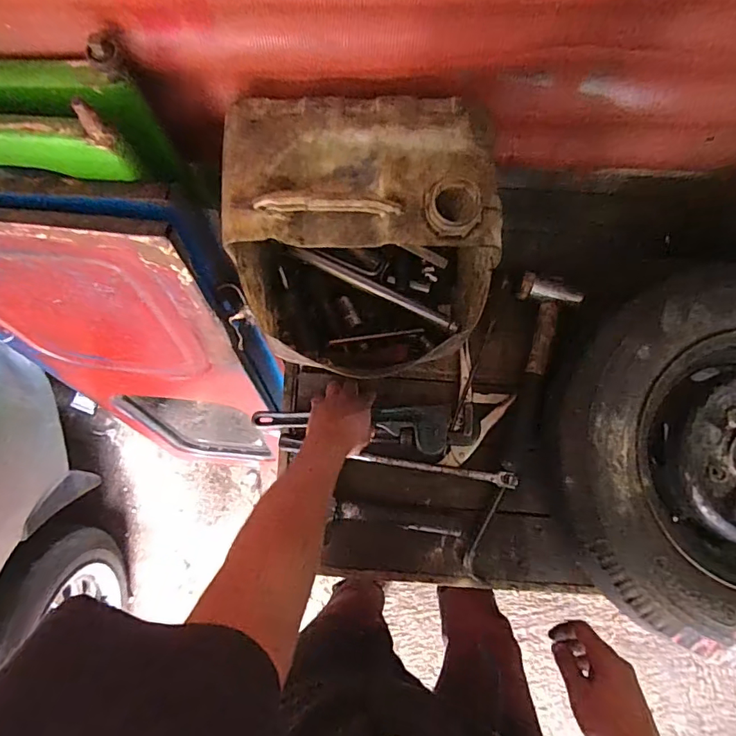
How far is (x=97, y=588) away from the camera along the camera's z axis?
1292 millimetres

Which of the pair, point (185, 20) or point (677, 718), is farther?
point (677, 718)

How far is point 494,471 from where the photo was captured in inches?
27.72

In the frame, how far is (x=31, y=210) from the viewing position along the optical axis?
0.44m

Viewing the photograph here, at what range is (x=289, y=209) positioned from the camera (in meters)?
0.47

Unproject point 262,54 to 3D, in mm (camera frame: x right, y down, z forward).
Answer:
(-100, -298, 454)

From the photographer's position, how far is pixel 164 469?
56.58 inches

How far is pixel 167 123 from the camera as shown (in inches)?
19.81

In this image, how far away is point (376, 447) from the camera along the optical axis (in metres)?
0.70

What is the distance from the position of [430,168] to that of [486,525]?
496 millimetres

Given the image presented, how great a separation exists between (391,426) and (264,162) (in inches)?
15.85

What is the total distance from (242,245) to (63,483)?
2.958ft

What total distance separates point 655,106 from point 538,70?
0.14 metres

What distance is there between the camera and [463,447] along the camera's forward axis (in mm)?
727

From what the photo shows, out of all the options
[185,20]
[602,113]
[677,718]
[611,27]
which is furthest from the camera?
[677,718]

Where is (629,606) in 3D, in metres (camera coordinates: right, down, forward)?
(0.325, 0.296, 0.593)

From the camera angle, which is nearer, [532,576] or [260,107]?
[260,107]

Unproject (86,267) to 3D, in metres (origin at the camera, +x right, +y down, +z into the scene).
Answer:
(-0.304, -0.109, 0.516)

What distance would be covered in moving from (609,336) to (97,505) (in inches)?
55.58

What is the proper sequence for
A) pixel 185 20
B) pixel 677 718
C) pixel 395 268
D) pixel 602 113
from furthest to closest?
pixel 677 718, pixel 395 268, pixel 602 113, pixel 185 20

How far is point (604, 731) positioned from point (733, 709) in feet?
4.15

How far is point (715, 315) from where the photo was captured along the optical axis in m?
0.61

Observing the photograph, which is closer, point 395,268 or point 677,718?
point 395,268
